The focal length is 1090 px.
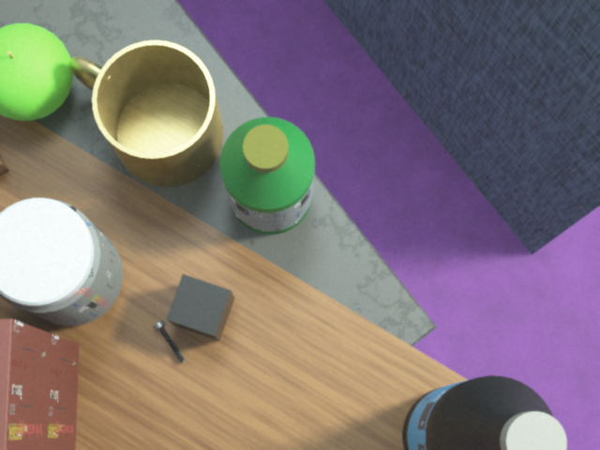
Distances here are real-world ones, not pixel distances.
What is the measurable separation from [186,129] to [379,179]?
897 millimetres

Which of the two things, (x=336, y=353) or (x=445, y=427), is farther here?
(x=336, y=353)

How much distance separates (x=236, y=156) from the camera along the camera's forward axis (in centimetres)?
75.1

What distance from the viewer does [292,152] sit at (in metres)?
0.748

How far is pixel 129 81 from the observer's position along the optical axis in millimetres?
847

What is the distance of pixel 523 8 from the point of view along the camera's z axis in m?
1.159

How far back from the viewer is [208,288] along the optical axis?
2.645 feet

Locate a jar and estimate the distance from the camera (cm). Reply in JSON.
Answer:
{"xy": [56, 262], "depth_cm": 73.2}

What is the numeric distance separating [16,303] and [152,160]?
138 mm

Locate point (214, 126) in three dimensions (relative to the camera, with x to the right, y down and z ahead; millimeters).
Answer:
(-63, -73, 809)

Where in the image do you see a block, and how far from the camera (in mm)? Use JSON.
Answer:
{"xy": [201, 307], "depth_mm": 804}

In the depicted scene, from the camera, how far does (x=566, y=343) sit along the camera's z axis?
1700 mm

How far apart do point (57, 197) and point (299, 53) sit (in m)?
0.969

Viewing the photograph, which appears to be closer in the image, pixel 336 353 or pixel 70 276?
pixel 70 276

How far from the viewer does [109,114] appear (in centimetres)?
83.7

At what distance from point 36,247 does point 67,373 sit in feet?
0.391

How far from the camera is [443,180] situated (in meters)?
1.746

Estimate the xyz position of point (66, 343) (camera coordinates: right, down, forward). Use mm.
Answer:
(-171, 87, 800)

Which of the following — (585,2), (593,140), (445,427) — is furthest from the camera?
(593,140)
